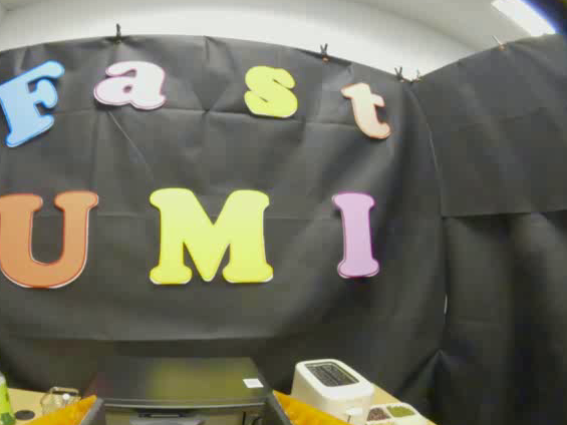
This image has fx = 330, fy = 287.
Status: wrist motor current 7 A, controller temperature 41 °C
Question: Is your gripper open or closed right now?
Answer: It's open.

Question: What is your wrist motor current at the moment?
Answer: 7 A

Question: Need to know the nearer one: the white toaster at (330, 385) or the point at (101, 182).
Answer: the white toaster at (330, 385)

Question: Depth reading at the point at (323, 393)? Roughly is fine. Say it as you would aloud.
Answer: twenty inches

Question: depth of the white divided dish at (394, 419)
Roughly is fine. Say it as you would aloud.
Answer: twenty-three inches

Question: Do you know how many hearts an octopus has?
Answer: An octopus has three hearts.

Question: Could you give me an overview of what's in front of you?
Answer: A black sheet hangs from clips, with big colourful letters on it spelling "Fast UMI". Below it are a dark, boxy object and a white appliance with a dark slatted top. The orange tips of my gripper show at the bottom edge, and a ceiling light glows at the upper right.

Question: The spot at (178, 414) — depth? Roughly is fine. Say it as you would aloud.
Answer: fifteen inches

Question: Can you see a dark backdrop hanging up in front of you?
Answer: Yes, a black backdrop is hanging across the view.

